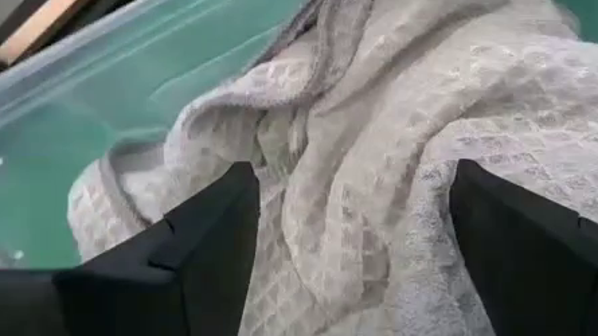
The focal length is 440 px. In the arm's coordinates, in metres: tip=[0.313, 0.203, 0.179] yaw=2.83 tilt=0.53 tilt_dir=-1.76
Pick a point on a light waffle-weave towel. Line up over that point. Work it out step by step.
Light waffle-weave towel: at (444, 132)
Spot straight below the gripper: (352, 184)
Offset right in the picture ≈ 0.025 m
Offset up in the picture ≈ 0.013 m
Picture right, in the arm's axes = (cos(yaw), sin(yaw)) = (cos(2.83), sin(2.83)) = (-0.952, 0.307)
Picture up, in the arm's axes = (-sin(yaw), cos(yaw)) = (-0.307, -0.952)
Move = offset right × picture right + offset up × picture up = 0.025 × (-0.952, 0.307) + 0.013 × (-0.307, -0.952) = (-0.028, -0.005) m
Target = tip + move = (0.313, 0.203) + (-0.028, -0.005) = (0.285, 0.198) m
Length of the move = √((-0.028)² + (-0.005)²) = 0.028 m
Lined up already (within 0.02 m)? 0.028 ≥ 0.02, so no
